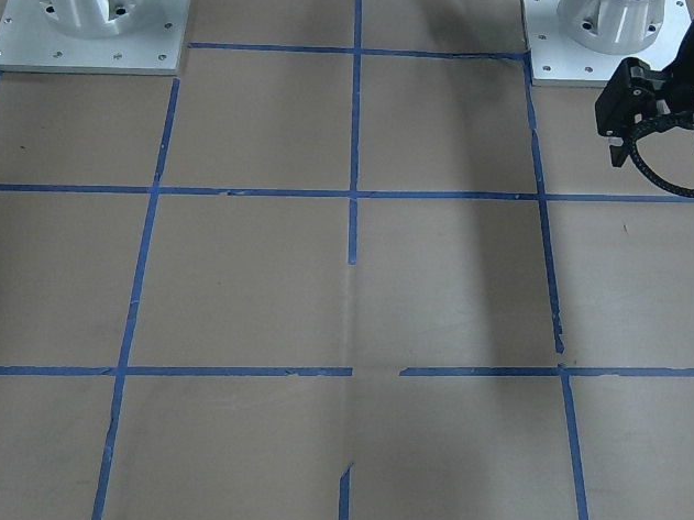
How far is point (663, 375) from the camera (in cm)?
86.8
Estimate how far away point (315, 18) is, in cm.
111.3
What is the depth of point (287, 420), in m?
0.825
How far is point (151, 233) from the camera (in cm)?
93.1
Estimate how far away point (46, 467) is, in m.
0.787
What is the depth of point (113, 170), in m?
0.976
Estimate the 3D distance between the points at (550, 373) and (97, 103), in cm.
68.9
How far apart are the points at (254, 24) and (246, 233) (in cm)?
35.1
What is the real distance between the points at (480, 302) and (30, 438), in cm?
50.7
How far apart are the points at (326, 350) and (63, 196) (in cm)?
38.9
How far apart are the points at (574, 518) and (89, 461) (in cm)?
50.4
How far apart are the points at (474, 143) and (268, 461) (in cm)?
48.9
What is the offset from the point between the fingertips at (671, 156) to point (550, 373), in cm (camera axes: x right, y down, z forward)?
-5.4, 21.2, 24.3
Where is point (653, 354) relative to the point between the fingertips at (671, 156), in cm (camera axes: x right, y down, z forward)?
6.7, 19.3, 25.8
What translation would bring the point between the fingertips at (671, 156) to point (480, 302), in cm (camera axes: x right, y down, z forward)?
-13.0, 13.5, 28.2
